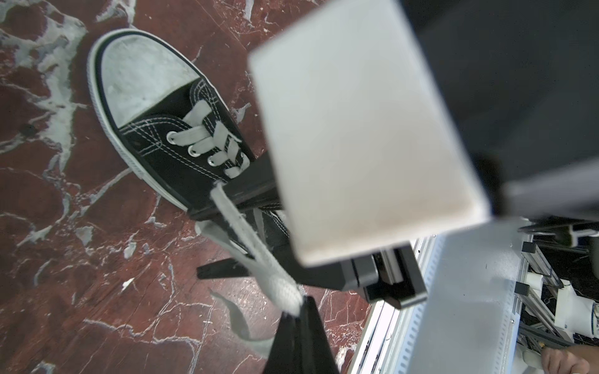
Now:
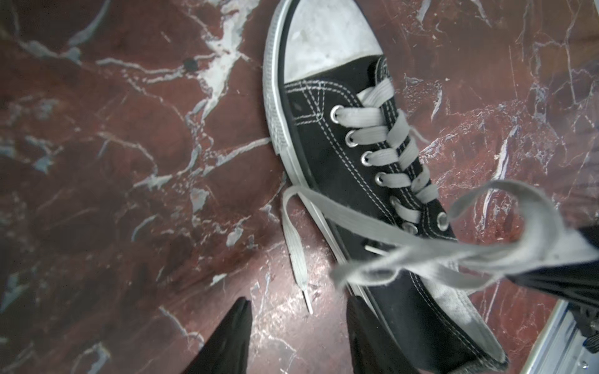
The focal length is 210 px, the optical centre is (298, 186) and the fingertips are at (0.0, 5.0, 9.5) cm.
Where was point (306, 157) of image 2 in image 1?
[161, 177]
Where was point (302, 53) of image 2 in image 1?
[122, 102]
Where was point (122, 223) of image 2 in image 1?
[20, 276]
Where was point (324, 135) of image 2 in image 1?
[170, 155]
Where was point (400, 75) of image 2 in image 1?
[242, 74]
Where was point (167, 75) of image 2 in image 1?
[6, 146]
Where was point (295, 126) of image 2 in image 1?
[142, 157]
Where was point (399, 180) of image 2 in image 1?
[234, 172]
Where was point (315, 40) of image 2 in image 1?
[128, 89]
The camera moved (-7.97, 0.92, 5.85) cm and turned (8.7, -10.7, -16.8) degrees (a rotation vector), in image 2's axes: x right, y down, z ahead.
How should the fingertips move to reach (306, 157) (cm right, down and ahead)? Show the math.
In image 1: (161, 177)
Lens distortion: small
Without the rotation = (161, 177) rotated by (-8.7, 10.7, 16.8) degrees = (215, 178)
Disparity in x = 215 − 306 = -91 px
Pixels from centre = 215 − 298 = -83 px
Depth = (focal length × move right − pixels from centre × move ahead) ÷ disparity = (210 × (-7.97) − (-83) × 5.85) ÷ (-91) = (-1673.7 − (-485.55)) ÷ (-91) = -1188.15 ÷ (-91) = 13.1 cm
Right of the camera ≈ 0.5 cm
Down from the camera ≈ -1.6 cm
From the fingertips = (right, down, depth) − fingertips = (0.5, -1.6, 13.1) − (0.0, 5.0, 9.5) = (0.5, -6.6, 3.6) cm
Between the fingers? no
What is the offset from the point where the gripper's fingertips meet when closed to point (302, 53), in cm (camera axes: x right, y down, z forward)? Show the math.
In image 1: (122, 102)
Lens distortion: small
Without the rotation = (122, 102) rotated by (-8.7, 10.7, 16.8) degrees = (208, 110)
Disparity in x = 208 − 302 = -94 px
Pixels from centre = 208 − 298 = -90 px
Depth = (focal length × move right − pixels from centre × move ahead) ÷ disparity = (210 × (-7.97) − (-90) × 5.85) ÷ (-94) = (-1673.7 − (-526.5)) ÷ (-94) = -1147.2 ÷ (-94) = 12.2 cm
Right of the camera ≈ 0.2 cm
Down from the camera ≈ -7.3 cm
From the fingertips = (right, down, depth) − fingertips = (0.2, -7.3, 12.2) − (0.0, 5.0, 9.5) = (0.2, -12.3, 2.7) cm
Between the fingers? no
